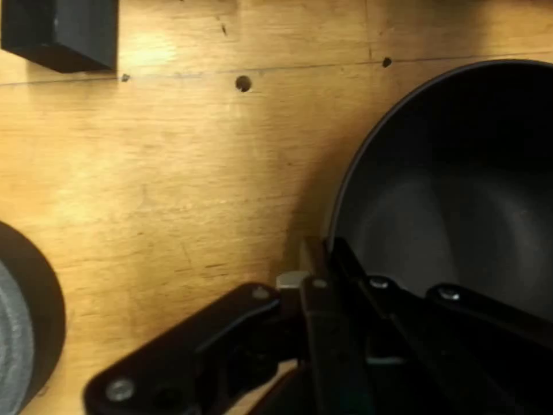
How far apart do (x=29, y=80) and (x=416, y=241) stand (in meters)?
0.23

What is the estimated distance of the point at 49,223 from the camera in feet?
0.78

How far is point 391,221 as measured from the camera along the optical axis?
0.752ft

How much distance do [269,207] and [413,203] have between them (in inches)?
3.21

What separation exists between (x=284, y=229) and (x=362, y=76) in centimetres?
10.6

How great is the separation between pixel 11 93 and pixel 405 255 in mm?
237

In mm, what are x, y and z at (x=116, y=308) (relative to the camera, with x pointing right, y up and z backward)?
(-94, -59, -244)

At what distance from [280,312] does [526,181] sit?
0.17m

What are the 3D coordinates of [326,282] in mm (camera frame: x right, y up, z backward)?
(15, -23, -129)

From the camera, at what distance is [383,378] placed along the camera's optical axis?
3.61 inches

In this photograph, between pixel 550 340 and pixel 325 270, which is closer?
pixel 550 340

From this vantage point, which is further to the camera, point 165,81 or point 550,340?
point 165,81

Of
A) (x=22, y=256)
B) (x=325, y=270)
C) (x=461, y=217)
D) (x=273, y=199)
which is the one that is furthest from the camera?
(x=273, y=199)

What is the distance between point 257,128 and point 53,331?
0.16 metres

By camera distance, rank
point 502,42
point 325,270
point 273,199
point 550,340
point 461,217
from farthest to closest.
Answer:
point 502,42 → point 273,199 → point 461,217 → point 325,270 → point 550,340

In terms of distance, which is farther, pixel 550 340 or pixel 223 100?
pixel 223 100

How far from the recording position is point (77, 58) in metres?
0.21

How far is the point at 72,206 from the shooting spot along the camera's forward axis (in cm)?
23.9

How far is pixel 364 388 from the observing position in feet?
0.25

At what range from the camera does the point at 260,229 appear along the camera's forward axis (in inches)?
10.10

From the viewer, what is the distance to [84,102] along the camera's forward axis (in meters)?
0.24

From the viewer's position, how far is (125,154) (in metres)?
0.24

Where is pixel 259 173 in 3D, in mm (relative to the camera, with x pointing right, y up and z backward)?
(-10, 20, -256)
